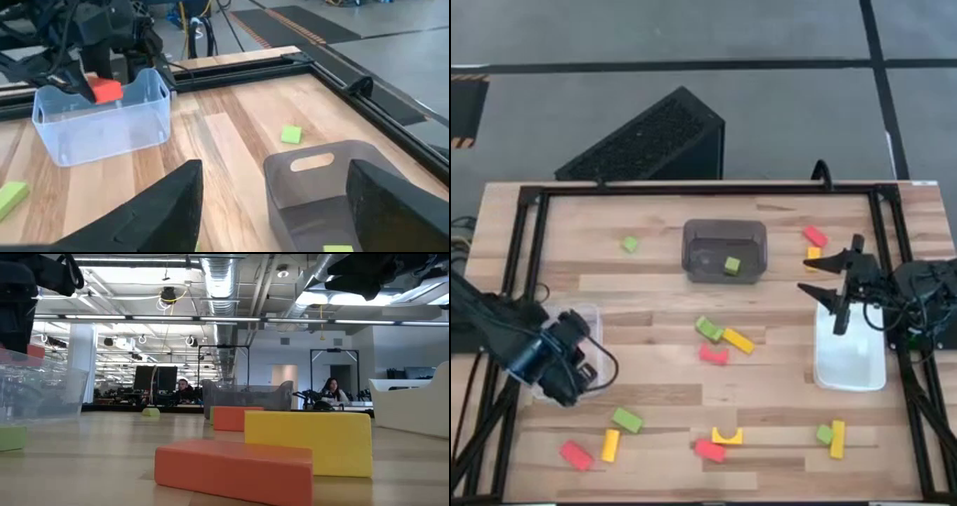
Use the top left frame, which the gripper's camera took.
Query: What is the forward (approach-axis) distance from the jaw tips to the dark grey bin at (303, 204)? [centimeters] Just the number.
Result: 28.8
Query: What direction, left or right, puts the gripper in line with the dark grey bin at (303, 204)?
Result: right
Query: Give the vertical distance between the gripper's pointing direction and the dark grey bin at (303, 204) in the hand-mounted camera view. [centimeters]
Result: down by 20.9
